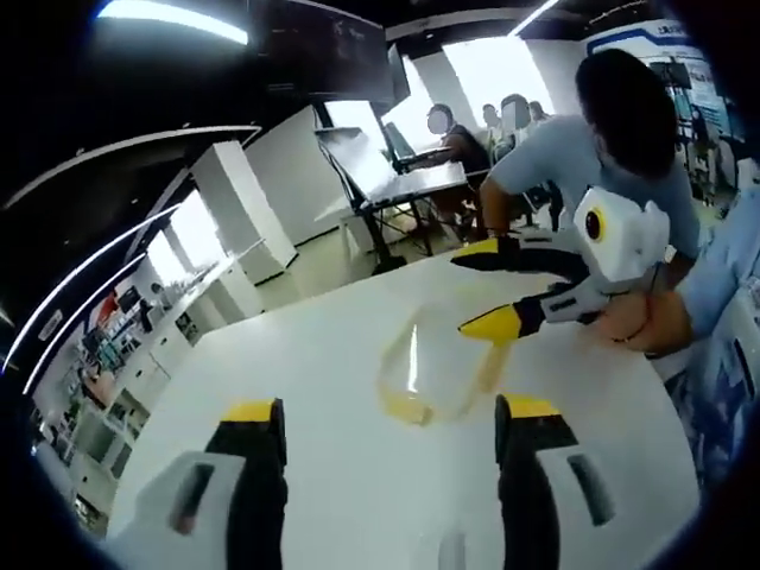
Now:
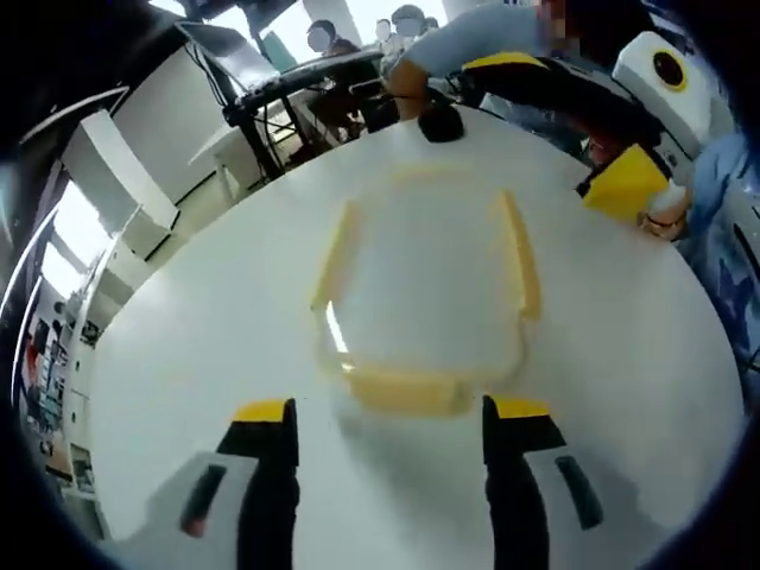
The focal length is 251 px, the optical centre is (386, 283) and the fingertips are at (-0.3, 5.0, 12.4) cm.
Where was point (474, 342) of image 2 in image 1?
[447, 391]
